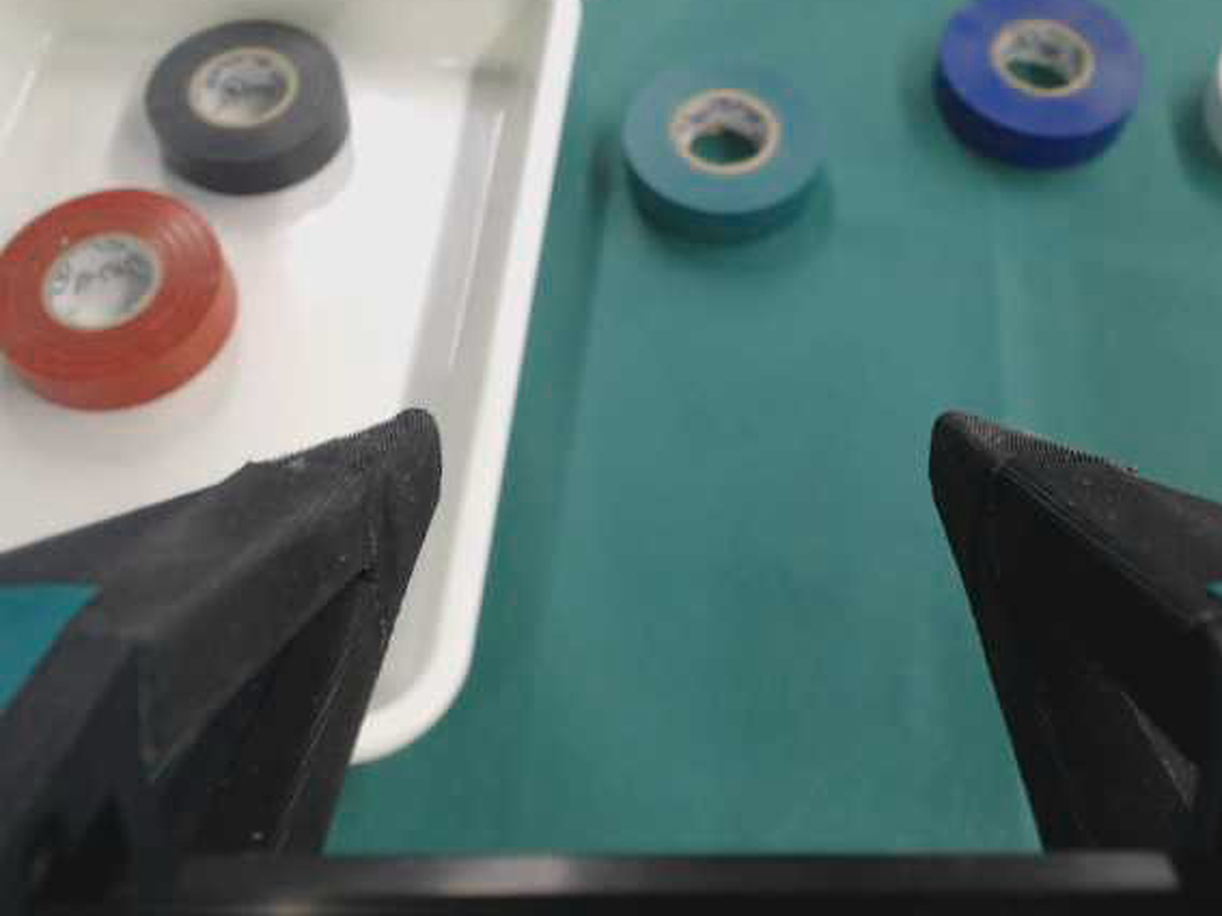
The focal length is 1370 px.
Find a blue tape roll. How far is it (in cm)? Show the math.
Location: (1037, 80)
Opposite edges: (939, 52), (1136, 101)
Span in the image = sqrt((1136 - 939)^2 + (101 - 52)^2) = 203 px
Actual span ≈ 7.2 cm
Depth = focal length * actual span / span in the image = 1370 * 7.2 / 203 = 48.6 cm
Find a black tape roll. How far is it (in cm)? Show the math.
Location: (246, 108)
Opposite edges: (158, 137), (340, 77)
Span in the image = sqrt((340 - 158)^2 + (137 - 77)^2) = 192 px
Actual span ≈ 6.6 cm
Depth = focal length * actual span / span in the image = 1370 * 6.6 / 192 = 47.1 cm
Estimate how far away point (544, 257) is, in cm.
47.4
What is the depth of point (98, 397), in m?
0.426
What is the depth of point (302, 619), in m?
0.120
